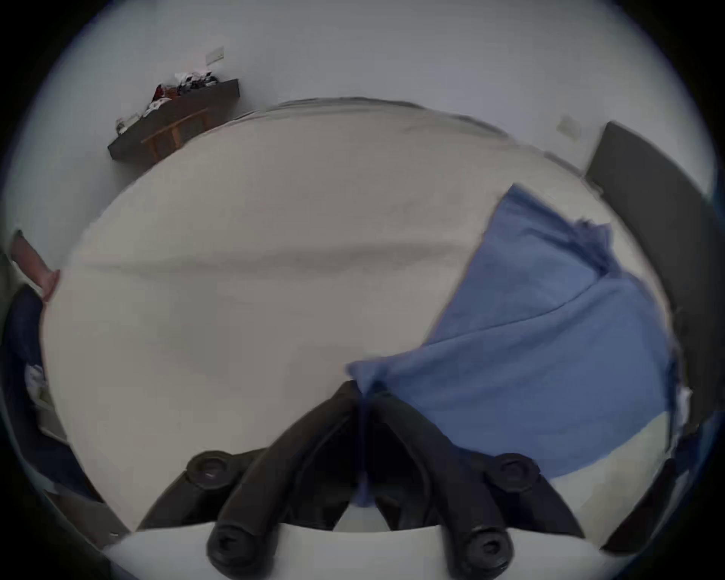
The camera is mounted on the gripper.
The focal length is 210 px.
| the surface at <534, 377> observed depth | 12 centimetres |
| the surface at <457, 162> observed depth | 36 centimetres |
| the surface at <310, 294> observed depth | 15 centimetres |
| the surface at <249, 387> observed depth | 11 centimetres |
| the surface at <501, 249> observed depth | 20 centimetres |
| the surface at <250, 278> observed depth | 16 centimetres |
